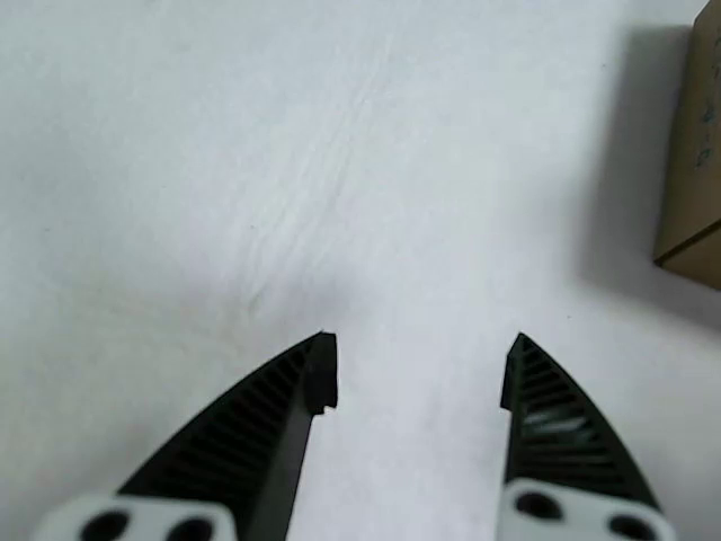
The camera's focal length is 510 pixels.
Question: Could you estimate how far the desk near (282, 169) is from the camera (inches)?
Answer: 8.1

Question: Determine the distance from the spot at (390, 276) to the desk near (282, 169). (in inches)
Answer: 2.4

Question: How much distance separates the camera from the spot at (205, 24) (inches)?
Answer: 9.0

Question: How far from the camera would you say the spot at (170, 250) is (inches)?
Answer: 7.3

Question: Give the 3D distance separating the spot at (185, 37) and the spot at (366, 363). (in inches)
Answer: 6.4

